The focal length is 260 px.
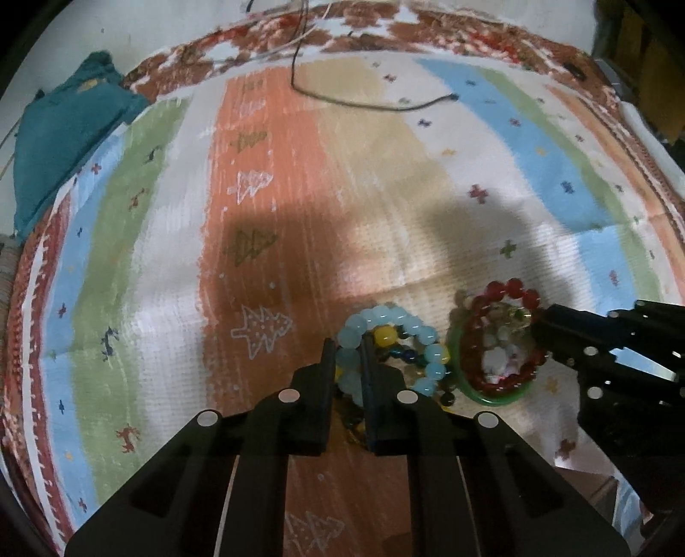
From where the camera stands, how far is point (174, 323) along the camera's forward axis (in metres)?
0.157

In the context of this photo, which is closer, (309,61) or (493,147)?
(493,147)

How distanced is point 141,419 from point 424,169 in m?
0.308

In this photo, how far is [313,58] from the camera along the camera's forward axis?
32.0 centimetres

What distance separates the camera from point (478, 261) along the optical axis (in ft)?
0.577

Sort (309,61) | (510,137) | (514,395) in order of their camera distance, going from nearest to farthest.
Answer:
1. (514,395)
2. (510,137)
3. (309,61)

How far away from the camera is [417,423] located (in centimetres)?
6.5

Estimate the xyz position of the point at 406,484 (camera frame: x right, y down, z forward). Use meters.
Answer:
(0.036, 0.122, 0.121)

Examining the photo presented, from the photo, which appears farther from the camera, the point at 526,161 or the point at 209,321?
the point at 526,161

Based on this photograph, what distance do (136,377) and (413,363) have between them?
0.200 m

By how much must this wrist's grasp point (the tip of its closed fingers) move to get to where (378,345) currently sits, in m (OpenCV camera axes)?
(0.020, 0.003, 0.026)

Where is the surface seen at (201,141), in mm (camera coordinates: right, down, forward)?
(-166, -162, 237)

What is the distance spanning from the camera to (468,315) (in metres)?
0.161

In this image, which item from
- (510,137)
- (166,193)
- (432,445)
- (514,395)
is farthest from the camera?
(510,137)

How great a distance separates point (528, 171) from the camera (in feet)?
0.703

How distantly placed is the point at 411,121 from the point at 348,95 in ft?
0.291

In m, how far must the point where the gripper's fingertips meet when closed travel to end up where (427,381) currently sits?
0.053

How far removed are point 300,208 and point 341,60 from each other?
0.324m

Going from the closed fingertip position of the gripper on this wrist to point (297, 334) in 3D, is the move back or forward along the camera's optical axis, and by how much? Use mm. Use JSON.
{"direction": "forward", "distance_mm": 30}

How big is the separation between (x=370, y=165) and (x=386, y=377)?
0.183 m

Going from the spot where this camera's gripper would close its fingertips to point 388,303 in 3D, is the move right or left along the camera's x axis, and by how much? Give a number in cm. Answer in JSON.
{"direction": "right", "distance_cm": 2.7}

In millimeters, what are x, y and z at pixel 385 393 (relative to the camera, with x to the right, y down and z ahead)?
(13, 37, 82)

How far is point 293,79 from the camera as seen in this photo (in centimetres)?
28.3

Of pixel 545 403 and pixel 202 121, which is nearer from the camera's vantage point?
pixel 545 403

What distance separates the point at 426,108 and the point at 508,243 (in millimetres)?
192

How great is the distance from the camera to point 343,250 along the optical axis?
181mm

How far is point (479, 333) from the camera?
150 millimetres
